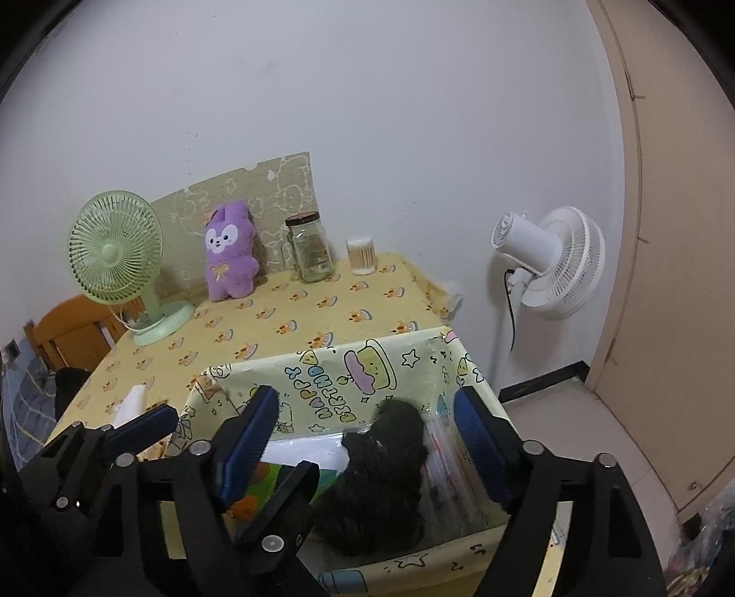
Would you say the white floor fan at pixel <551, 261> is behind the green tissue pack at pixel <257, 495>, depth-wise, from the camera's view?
yep
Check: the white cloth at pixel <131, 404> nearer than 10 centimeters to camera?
nope
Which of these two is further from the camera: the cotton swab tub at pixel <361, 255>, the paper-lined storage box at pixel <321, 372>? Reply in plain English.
The cotton swab tub.
